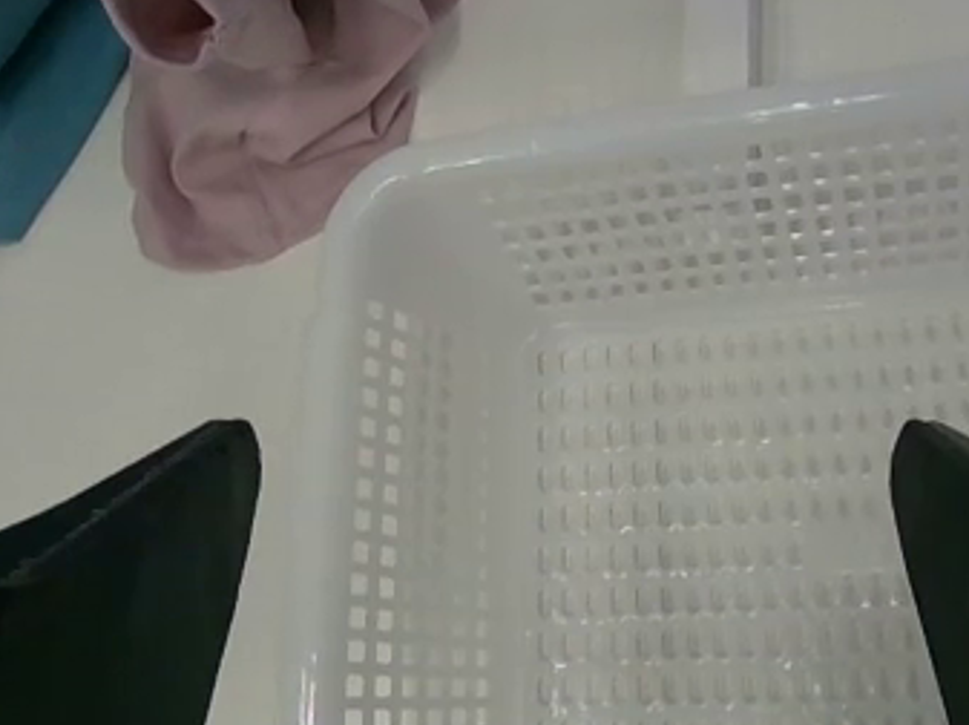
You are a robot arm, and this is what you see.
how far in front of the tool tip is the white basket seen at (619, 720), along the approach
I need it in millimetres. 67 mm.
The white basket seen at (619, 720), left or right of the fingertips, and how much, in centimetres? Right by 1.5 cm.
